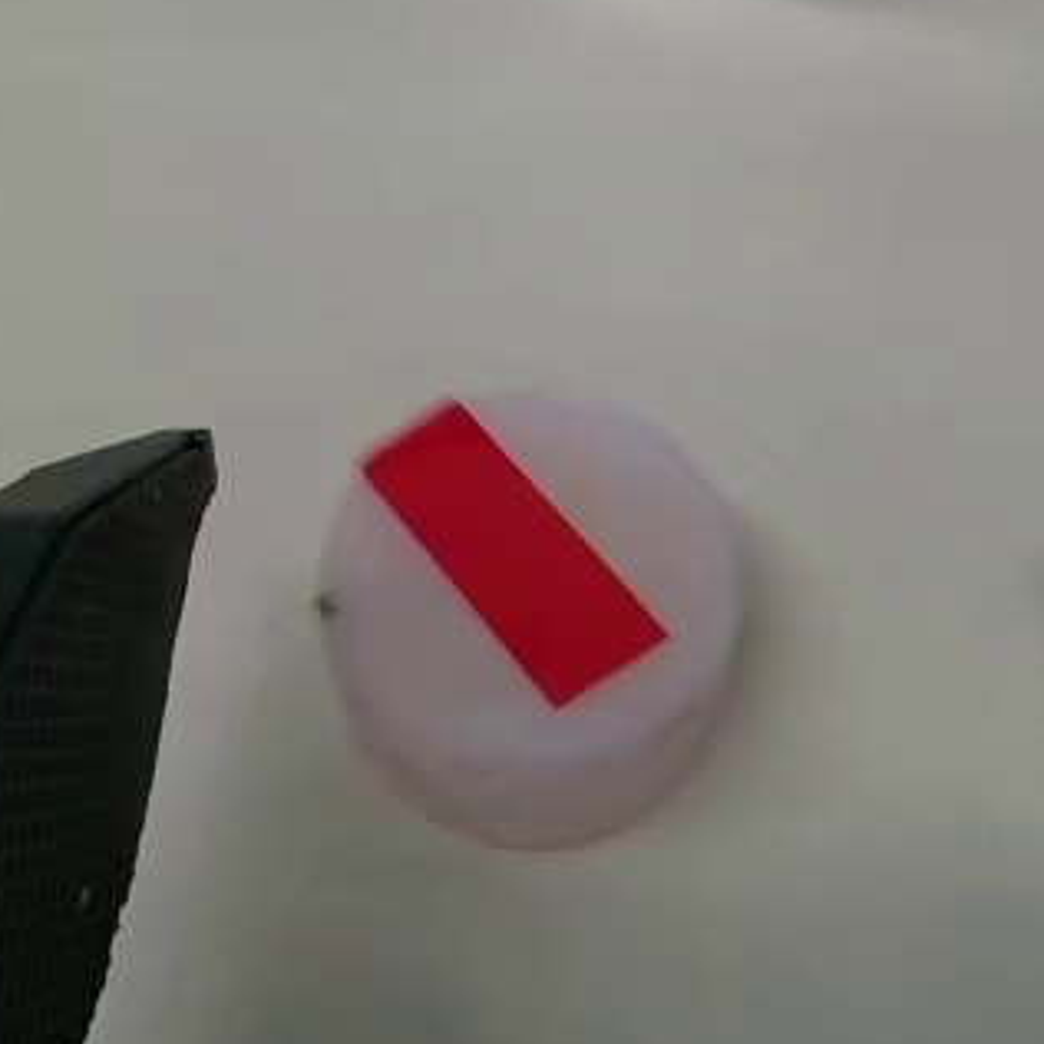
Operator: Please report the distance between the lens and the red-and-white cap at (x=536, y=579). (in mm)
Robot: 108 millimetres
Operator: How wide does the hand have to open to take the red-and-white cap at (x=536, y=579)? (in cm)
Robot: 3 centimetres
